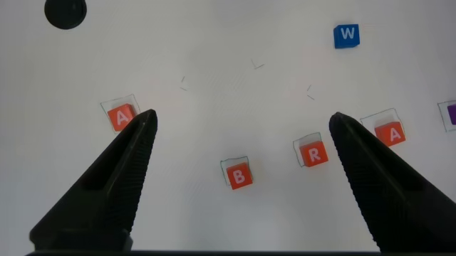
the orange-red block at (314, 155) width - 0.033 m
the orange-red block at (314, 155) camera depth - 0.319 m
